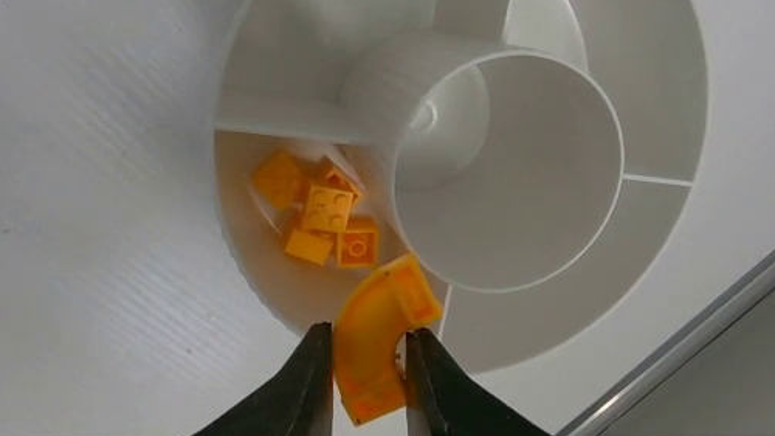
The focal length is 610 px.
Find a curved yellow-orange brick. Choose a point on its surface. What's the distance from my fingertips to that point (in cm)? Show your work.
Where the fingertips would meet: at (370, 341), depth: about 14.9 cm
Curved yellow-orange brick: at (378, 339), depth: about 14.5 cm
Forward = object depth - fingertip depth = 14.5 - 14.9 = -0.4 cm
Right of the fingertips: about 0.2 cm
Down from the fingertips: about -0.1 cm
Distance = sqrt(forward^2 + right^2 + down^2) = sqrt((-0.4)^2 + 0.2^2 + (-0.1)^2) = 0.5 cm
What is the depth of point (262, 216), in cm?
23.2
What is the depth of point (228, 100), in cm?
18.5
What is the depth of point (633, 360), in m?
0.339
